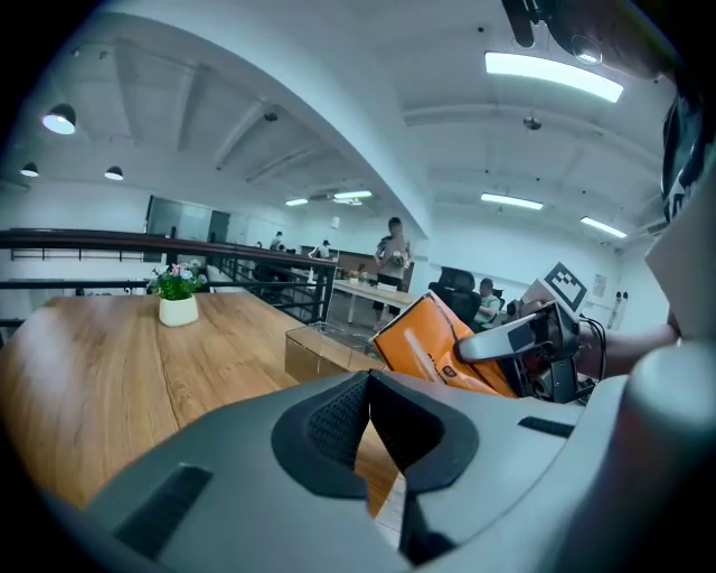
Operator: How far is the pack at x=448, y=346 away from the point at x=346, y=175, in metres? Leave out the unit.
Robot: 4.99
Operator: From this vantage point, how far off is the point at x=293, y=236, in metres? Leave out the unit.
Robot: 6.18
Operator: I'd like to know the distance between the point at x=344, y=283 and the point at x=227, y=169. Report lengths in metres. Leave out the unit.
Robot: 6.26
